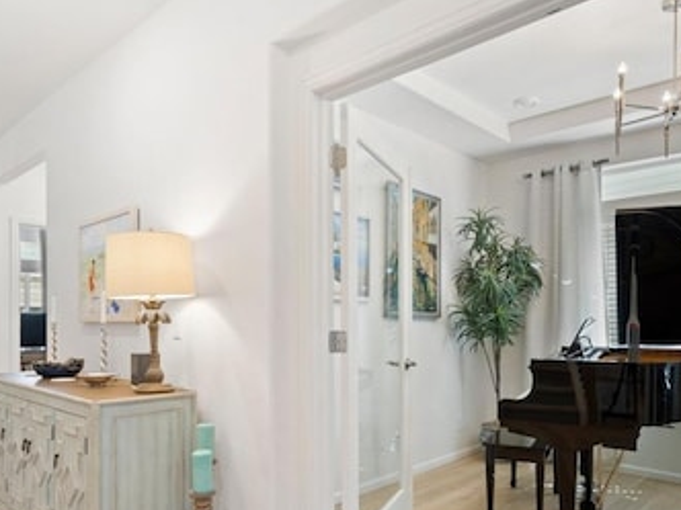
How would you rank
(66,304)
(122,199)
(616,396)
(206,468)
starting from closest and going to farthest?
(206,468) < (616,396) < (122,199) < (66,304)

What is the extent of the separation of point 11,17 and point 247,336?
221 centimetres

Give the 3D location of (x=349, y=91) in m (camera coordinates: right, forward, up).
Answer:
(0.05, 2.24, 0.63)

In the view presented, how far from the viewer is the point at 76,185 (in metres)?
3.68

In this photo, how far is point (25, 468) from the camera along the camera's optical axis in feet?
8.61

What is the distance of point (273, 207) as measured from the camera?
224 cm

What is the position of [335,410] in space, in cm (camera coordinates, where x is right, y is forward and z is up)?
(-1, 222, -65)

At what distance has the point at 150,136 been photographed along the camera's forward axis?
9.83 ft

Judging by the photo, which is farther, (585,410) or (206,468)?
(585,410)

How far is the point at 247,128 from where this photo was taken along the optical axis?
7.77 feet

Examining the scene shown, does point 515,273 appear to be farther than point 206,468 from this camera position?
Yes

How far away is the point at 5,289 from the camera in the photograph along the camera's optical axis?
5.27 m

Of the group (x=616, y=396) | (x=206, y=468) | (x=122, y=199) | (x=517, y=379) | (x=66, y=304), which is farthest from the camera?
(x=517, y=379)

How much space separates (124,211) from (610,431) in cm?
277

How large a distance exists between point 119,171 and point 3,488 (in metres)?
1.80

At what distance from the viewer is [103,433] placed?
2.07 meters

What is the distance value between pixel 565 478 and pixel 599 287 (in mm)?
2030

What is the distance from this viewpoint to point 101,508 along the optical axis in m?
2.03

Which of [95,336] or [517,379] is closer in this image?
[95,336]

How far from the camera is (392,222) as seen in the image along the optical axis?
2.99 meters

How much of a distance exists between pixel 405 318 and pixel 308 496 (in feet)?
3.84

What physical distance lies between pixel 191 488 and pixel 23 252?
467 cm

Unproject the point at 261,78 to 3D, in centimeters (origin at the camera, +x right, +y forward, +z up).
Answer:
(-30, 233, 69)
